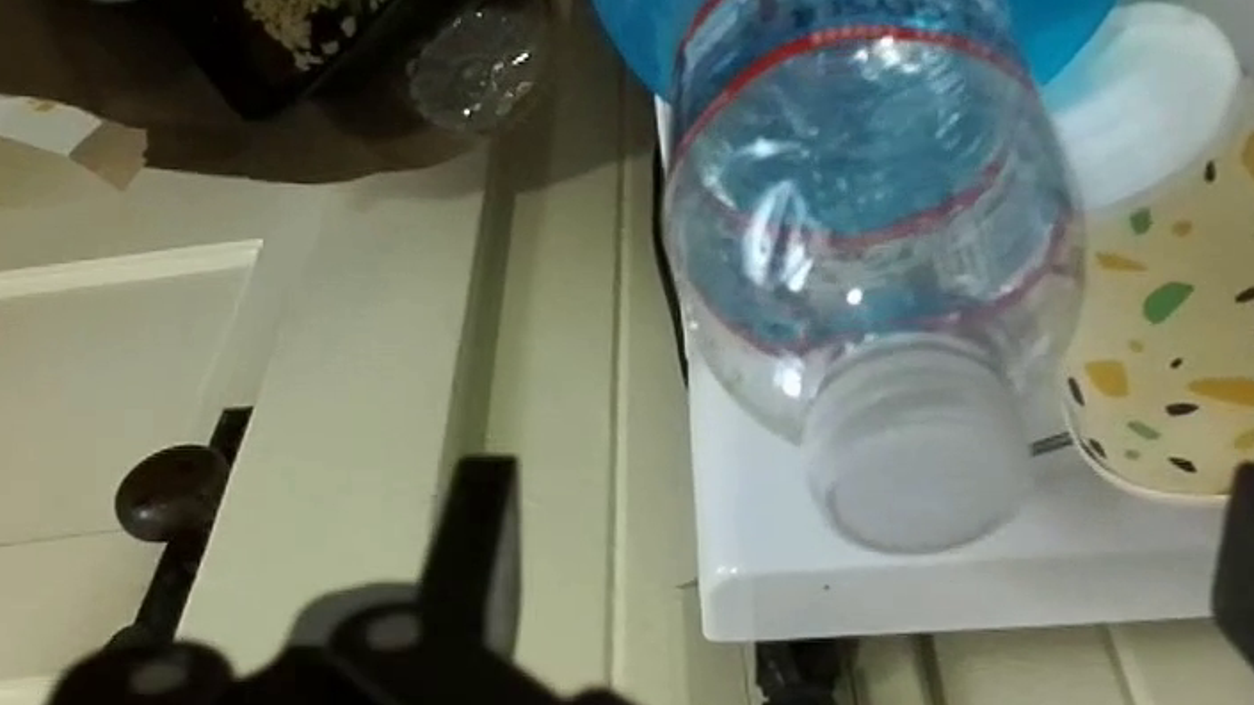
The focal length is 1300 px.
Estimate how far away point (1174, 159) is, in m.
0.284
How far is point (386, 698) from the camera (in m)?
0.106
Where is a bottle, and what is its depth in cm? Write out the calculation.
Pixel: (872, 230)
Edges: (665, 220), (1042, 107)
Span in pixels = √((1042 − 665)² + (220 − 107)²) = 394 px
True span ≈ 5.6 cm
Distance = focal length × true span ÷ span in pixels = 1300 × 5.6 ÷ 394 = 18.5 cm
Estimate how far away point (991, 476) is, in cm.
16.0
